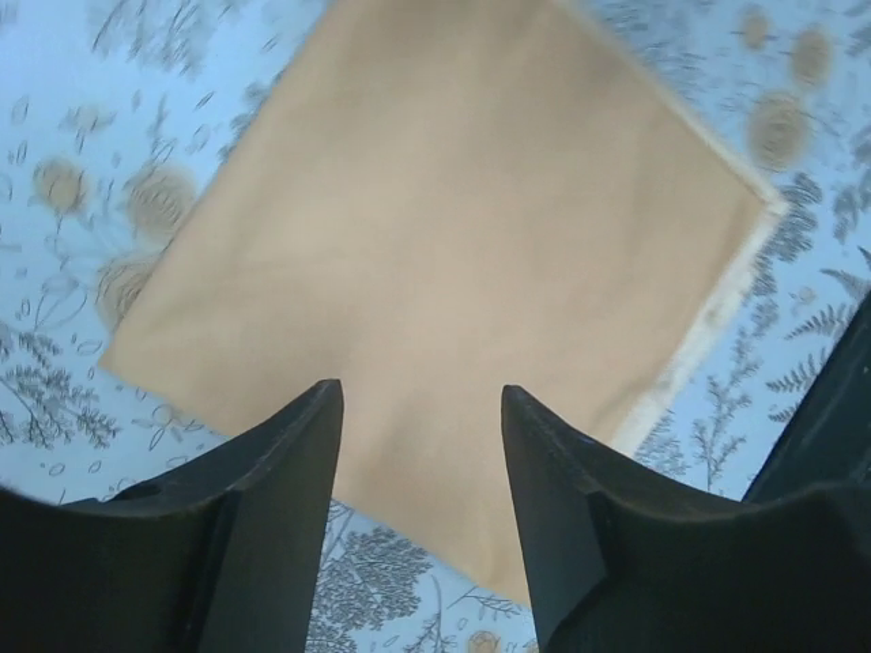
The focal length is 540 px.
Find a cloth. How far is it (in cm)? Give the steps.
Location: (534, 225)
Endpoints: (249, 129), (666, 407)
Apparent span = √((666 − 249)² + (407 − 129)²) = 501 px
Physical span ≈ 25.3 cm
Distance = focal length × physical span ÷ apparent span = 540 × 25.3 ÷ 501 = 27.3 cm
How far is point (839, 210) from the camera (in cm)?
29.9
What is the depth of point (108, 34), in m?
0.214
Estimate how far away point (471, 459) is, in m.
0.272
